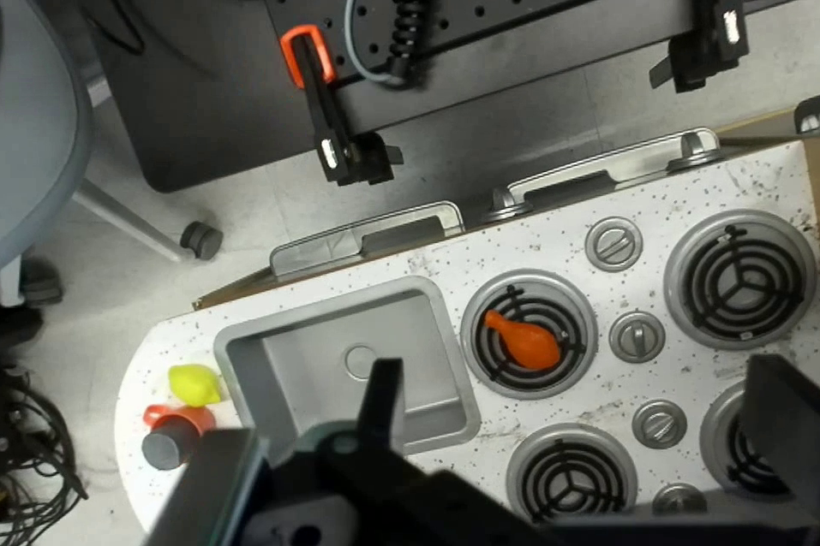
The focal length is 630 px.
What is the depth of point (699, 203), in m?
0.58
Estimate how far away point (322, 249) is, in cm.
75.1
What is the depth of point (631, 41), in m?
0.42
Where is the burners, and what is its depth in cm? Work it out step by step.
Location: (741, 279)
Opposite edges: (668, 306), (811, 252)
Size in pixels = sqrt((811 - 668)^2 + (306 - 252)^2) = 153 px
Physical size: about 13.7 cm
Depth = focal length * physical size / size in pixels = 630 * 13.7 / 153 = 56.4 cm
